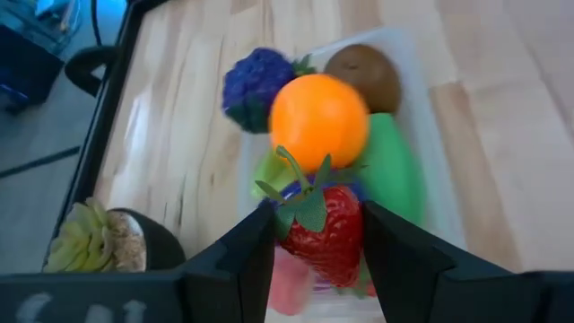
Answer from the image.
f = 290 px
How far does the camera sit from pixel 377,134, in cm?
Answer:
16.8 cm
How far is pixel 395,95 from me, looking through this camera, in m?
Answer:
0.179 m
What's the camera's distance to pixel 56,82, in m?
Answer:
2.660 m
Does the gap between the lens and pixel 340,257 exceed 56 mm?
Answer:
yes
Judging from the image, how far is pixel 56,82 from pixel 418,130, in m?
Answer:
3.406 m
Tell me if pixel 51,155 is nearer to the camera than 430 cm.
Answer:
yes
